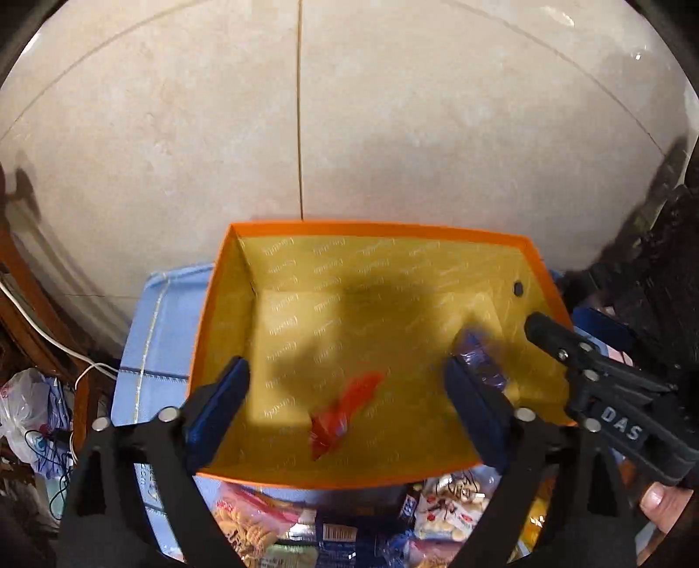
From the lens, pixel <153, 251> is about two hundred eighty-eight millimetres away.
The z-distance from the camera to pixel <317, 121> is one hundred eighty-three millimetres.
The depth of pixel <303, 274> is two hundred ninety-one millimetres.
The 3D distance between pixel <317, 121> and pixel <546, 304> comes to two hundred eighty-eight millimetres.
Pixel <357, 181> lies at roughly two hundred thirty-four millimetres from the camera.
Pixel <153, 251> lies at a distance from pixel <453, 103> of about three hundred seventy-seven millimetres.
